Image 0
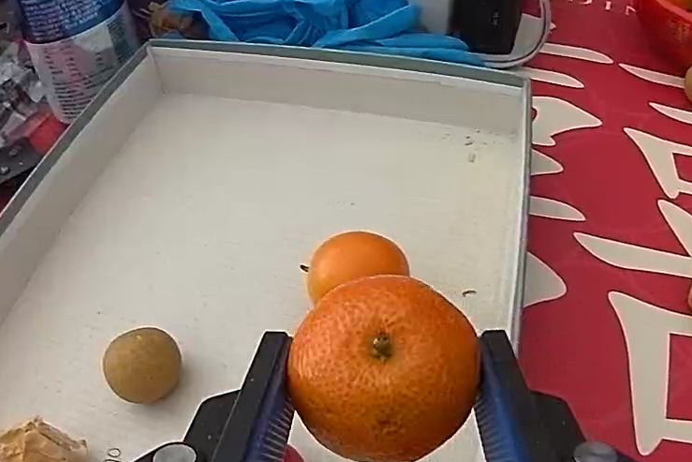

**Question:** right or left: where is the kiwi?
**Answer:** left

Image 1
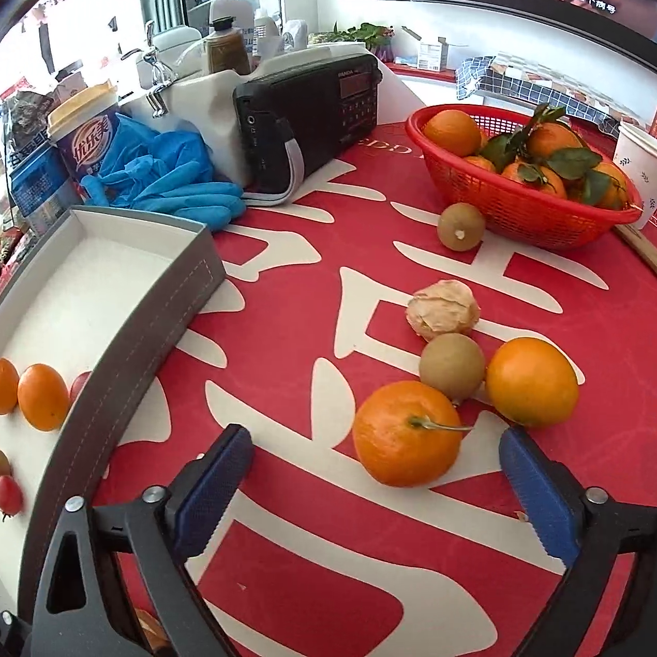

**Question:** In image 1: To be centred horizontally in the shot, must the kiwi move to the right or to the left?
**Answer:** left

